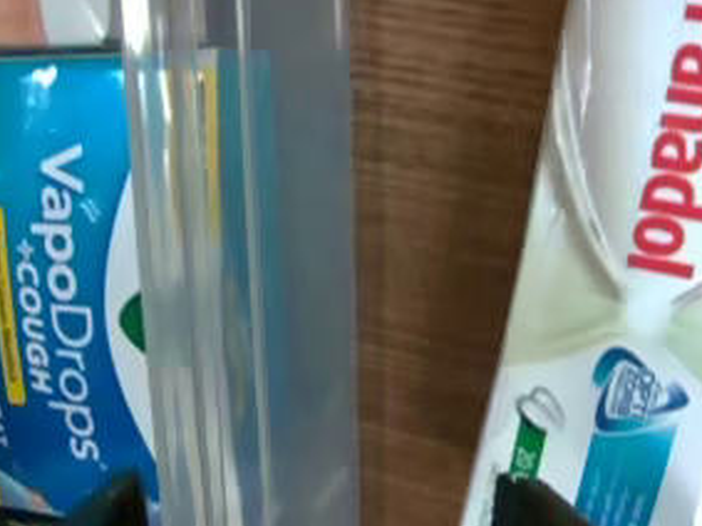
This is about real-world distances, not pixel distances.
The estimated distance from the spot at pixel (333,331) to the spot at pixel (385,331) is 0.013 metres.
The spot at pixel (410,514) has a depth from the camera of 0.205 metres.
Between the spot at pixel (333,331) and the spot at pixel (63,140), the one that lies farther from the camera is the spot at pixel (333,331).
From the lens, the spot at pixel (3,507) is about 0.197 metres away.
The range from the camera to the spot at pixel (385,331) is 0.194 metres.
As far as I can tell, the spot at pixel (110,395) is 0.176 metres from the camera.
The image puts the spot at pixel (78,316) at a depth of 0.173 metres.
